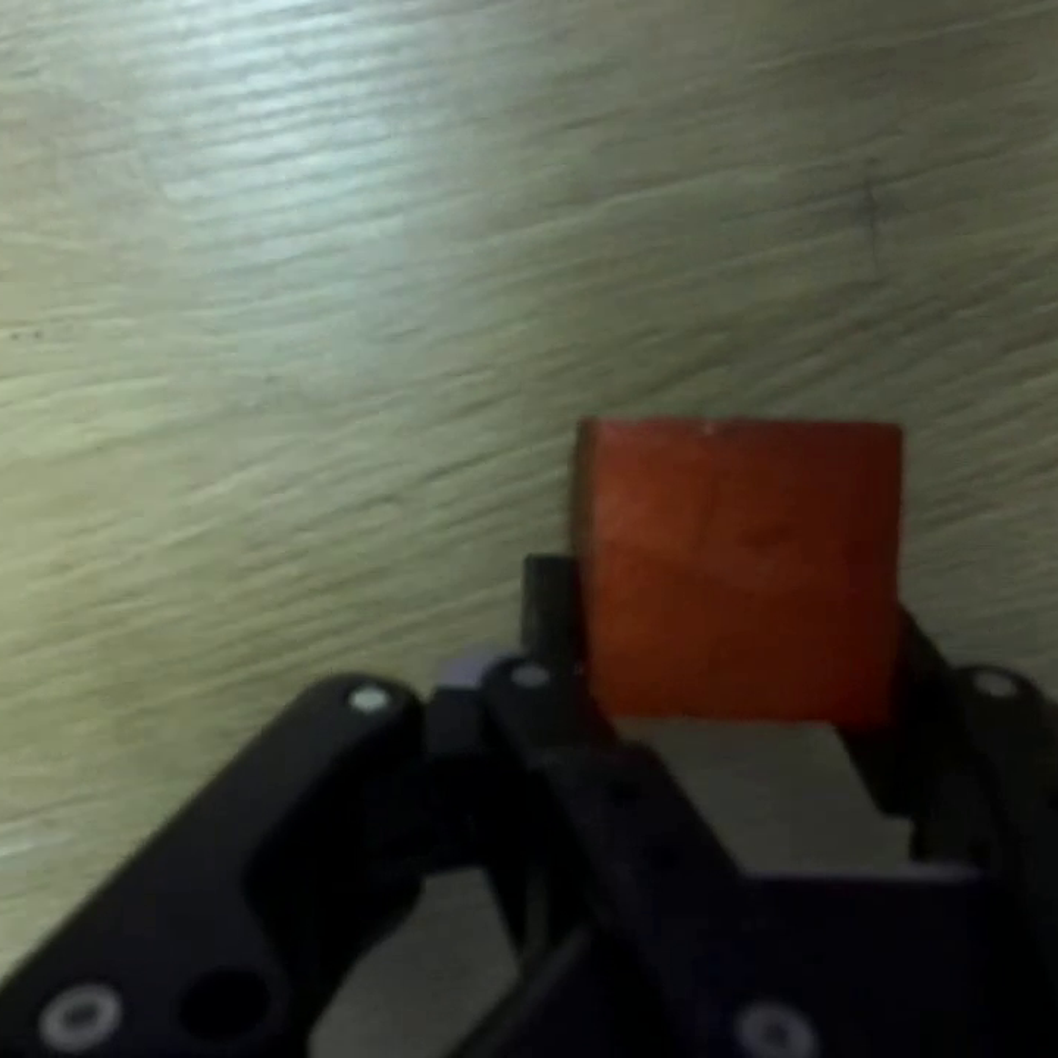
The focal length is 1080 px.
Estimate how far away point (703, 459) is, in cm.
14.1
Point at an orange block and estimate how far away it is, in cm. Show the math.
Position in the image: (738, 512)
Endpoints: (581, 570), (896, 576)
Size in pixels = √((896 - 581)² + (576 - 570)²) = 315 px
Real size ≈ 4.1 cm
Depth = focal length · real size / size in pixels = 1080 · 4.1 / 315 = 14.1 cm
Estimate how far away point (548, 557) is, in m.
0.16
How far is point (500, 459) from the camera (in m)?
0.20
